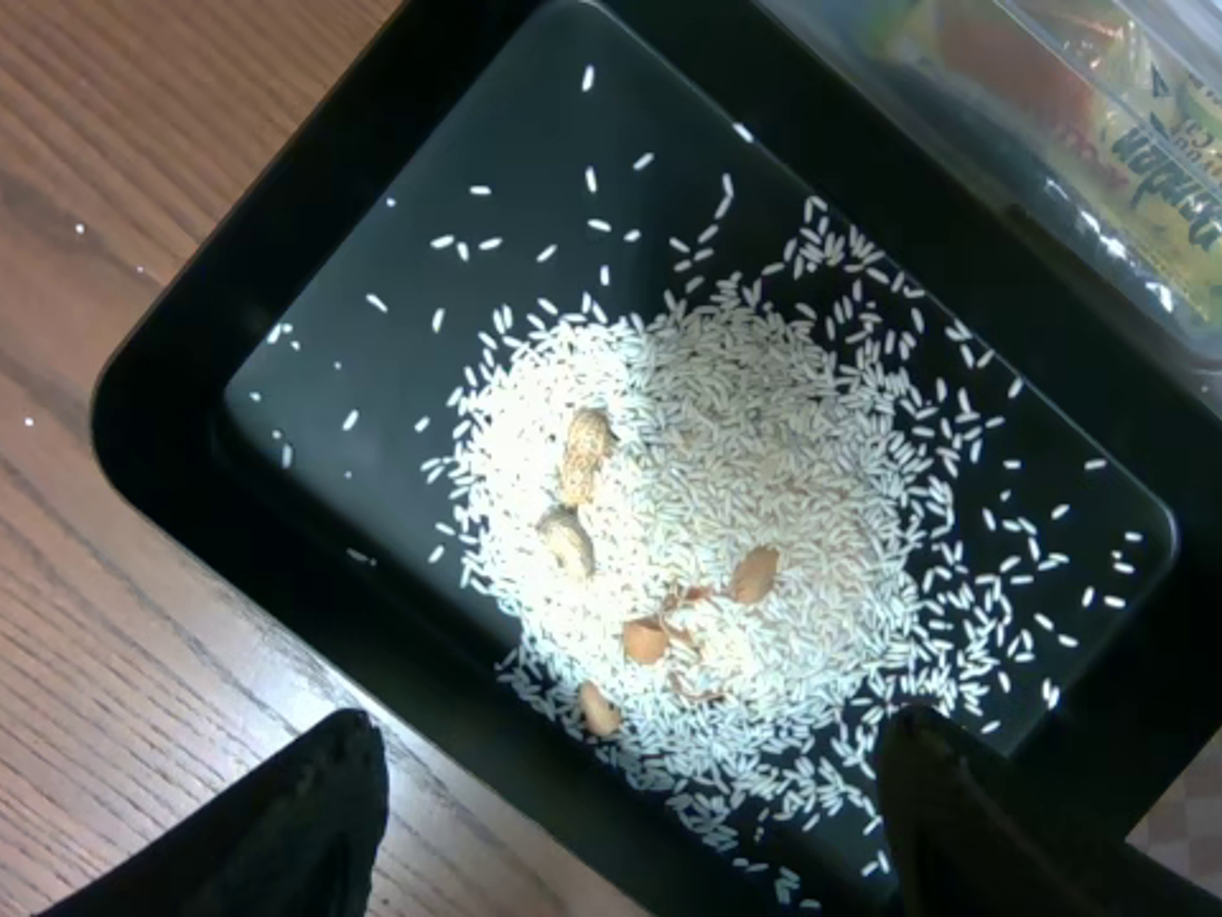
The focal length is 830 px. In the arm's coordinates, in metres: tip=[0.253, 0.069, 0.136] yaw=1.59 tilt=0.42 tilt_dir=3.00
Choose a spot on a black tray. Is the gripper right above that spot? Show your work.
Black tray: at (230, 462)
Spot straight below the gripper: (586, 558)
Gap right in the picture ≈ -0.102 m
Gap up in the picture ≈ 0.027 m
Picture right, in the arm's axes = (cos(yaw), sin(yaw)) = (cos(1.59), sin(1.59)) = (-0.019, 1.000)
Picture up, in the arm's axes = (-sin(yaw), cos(yaw)) = (-1.000, -0.019)
Move = gap right × picture right + gap up × picture up = -0.102 × (-0.019, 1.000) + 0.027 × (-1.000, -0.019) = (-0.025, -0.103) m
Target = tip + move = (0.253, 0.069) + (-0.025, -0.103) = (0.228, -0.034) m
Length of the move = √((-0.025)² + (-0.103)²) = 0.106 m
Lined up (within 0.02 m)? 0.106 ≥ 0.02, so no
